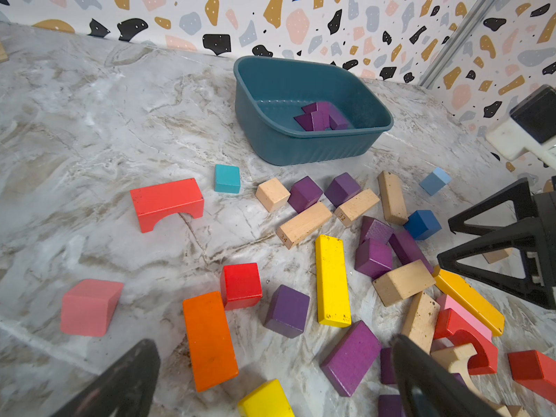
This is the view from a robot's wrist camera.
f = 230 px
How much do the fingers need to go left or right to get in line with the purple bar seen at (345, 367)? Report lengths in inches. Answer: right: 2.3 in
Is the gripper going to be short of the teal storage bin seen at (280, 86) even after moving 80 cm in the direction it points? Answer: no
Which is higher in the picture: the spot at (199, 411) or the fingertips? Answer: the fingertips
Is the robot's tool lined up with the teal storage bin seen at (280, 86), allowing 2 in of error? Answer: no
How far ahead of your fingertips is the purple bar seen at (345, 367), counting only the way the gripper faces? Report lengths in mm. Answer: 60 mm
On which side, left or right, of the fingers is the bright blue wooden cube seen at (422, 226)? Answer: right
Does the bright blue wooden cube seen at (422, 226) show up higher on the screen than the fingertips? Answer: yes
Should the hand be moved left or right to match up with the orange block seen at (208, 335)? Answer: left
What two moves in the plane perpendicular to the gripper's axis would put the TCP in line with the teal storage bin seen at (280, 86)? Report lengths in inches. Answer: right: 0.3 in / up: 3.5 in
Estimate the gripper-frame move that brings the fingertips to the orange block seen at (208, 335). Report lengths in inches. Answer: left: 1.9 in / down: 2.5 in / forward: 2.1 in
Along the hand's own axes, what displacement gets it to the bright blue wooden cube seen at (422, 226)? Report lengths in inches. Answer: right: 7.6 in / down: 2.7 in / forward: 8.2 in
